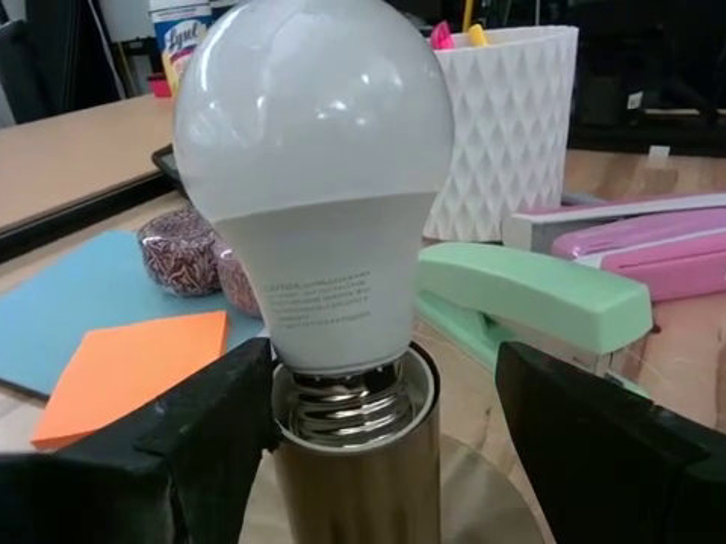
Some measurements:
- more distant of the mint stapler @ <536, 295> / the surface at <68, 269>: the surface at <68, 269>
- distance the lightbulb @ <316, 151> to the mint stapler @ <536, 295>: 13.8 cm
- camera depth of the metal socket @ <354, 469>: 9.1 cm
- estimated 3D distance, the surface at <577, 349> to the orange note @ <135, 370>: 18.8 cm
